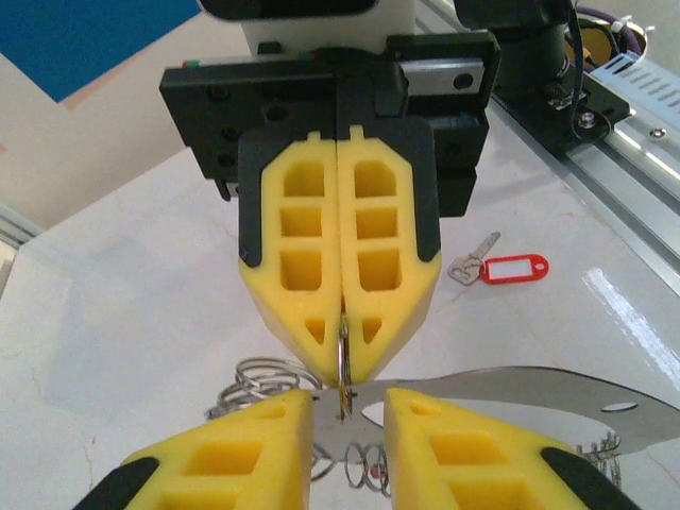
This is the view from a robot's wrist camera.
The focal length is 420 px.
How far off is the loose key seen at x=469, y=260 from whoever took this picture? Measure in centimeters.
33.0

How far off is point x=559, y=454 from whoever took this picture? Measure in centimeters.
6.3

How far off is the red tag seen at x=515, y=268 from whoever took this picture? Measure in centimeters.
31.0

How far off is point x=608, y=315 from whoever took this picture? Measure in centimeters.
26.8

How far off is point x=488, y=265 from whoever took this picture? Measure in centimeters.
31.9

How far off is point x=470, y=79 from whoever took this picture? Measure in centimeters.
13.2

